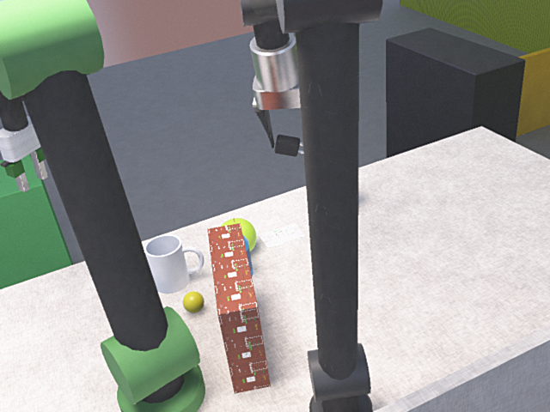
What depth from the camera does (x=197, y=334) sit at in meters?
1.051

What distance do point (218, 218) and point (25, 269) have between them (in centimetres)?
142.8

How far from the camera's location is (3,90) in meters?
0.683

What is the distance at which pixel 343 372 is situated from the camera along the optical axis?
770mm

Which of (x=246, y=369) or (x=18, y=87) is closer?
(x=18, y=87)

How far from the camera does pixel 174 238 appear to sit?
1.158m

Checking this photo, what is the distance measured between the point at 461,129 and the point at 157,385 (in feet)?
5.422

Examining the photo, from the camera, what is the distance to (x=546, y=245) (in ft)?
3.790

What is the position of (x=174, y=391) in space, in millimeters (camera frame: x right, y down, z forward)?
(-151, 279, 893)

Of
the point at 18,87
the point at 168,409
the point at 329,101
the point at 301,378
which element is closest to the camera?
the point at 329,101

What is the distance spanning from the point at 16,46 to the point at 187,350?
0.469 metres

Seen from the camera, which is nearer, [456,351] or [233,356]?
[233,356]

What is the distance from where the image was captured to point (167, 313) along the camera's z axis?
34.79 inches

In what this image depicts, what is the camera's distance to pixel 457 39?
7.613 ft

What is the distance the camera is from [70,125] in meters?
0.691

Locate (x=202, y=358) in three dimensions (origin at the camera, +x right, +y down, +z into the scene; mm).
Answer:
(-122, 256, 1001)

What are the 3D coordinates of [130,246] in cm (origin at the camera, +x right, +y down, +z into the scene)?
(-18.9, 5.3, 78.0)

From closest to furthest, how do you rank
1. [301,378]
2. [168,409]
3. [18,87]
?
[18,87] → [168,409] → [301,378]

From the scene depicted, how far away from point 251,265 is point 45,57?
0.619 m

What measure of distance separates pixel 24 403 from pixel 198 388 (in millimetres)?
295

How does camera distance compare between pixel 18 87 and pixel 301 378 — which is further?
pixel 301 378

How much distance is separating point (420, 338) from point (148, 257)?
1.679ft

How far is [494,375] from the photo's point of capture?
2.556ft
